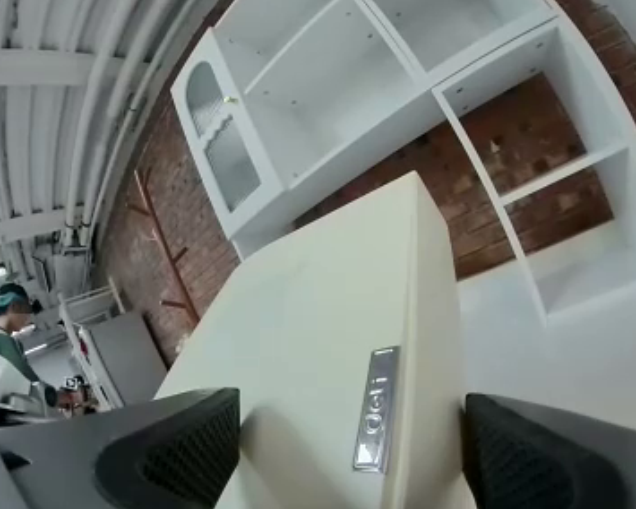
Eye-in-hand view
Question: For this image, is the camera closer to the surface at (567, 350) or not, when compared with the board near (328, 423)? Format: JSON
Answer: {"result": false}

